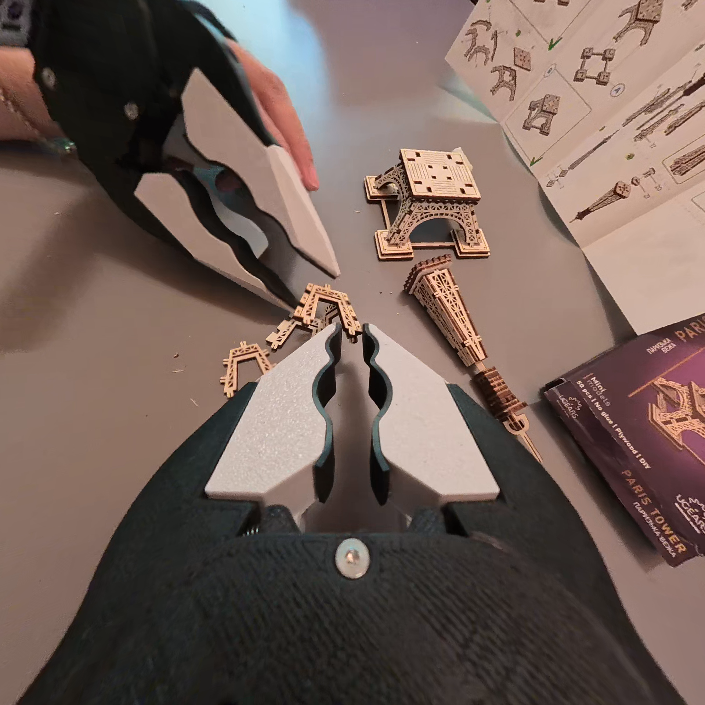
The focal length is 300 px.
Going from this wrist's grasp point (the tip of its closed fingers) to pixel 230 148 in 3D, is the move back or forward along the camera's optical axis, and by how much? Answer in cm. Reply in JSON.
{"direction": "back", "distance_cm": 1.8}

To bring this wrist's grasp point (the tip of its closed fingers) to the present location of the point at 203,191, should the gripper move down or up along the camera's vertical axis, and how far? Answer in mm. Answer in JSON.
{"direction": "up", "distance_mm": 73}

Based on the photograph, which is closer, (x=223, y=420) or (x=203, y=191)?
(x=223, y=420)

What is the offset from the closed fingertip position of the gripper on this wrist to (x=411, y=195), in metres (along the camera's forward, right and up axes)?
(0.037, 0.037, 0.086)

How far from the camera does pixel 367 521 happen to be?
0.14m

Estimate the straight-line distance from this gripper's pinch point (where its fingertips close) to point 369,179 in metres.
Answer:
0.15

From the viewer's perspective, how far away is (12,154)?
221 mm

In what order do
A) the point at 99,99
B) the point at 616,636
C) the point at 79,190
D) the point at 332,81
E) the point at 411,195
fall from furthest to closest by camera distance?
the point at 332,81
the point at 79,190
the point at 411,195
the point at 99,99
the point at 616,636

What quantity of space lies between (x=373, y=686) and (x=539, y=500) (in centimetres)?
4.6

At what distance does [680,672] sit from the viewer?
126 mm

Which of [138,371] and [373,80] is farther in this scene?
[373,80]

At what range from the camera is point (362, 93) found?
302 millimetres

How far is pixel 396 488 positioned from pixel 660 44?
13.50 inches

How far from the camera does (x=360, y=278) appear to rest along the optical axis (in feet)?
0.66

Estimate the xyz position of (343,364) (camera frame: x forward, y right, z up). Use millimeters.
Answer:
(174, -5, -7)

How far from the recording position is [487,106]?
29.9 cm

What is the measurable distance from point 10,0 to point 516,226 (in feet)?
0.96

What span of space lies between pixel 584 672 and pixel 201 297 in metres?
0.21

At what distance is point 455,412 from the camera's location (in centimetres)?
8.4

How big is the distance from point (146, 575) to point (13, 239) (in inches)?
10.01

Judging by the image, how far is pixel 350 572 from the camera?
5.4 centimetres

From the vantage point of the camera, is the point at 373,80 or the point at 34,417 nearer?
the point at 34,417

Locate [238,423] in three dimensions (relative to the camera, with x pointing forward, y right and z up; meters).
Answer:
(0.079, -0.031, -0.019)

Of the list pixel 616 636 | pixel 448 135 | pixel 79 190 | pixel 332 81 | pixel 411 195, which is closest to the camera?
pixel 616 636

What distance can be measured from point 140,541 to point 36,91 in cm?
28.1

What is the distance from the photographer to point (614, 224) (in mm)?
217

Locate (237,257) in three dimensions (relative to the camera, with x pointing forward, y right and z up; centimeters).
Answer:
(16.0, -6.2, 5.1)
